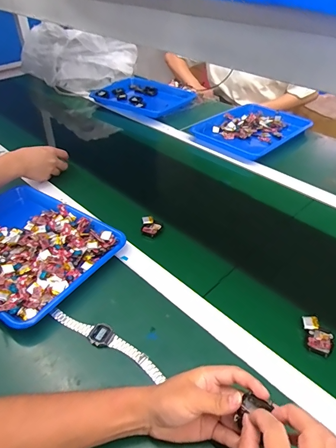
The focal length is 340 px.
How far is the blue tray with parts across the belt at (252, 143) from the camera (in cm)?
104.7
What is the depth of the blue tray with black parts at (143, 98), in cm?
124.6
